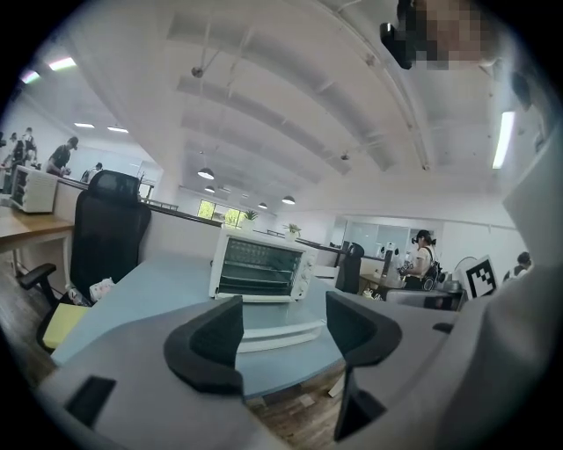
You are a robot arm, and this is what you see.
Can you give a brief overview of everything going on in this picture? A wide-angle view shows a large indoor workspace with a white ceiling, hanging lamps and several people in the background. A white countertop oven sits on a pale blue table, with a black mesh-backed office chair to its left. The dark jaws of a gripper reach in from the bottom of the frame.
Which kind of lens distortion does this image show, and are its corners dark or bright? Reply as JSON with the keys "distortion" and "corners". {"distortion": "fisheye", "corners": "dark"}
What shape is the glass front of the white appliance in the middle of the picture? Roughly rectangular
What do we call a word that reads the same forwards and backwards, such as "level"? A palindrome
depth of the surface at (262, 307)
A rough figure will do. 0.5 metres
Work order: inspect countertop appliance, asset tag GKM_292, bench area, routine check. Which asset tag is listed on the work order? The asset tag listed is GKM_292.
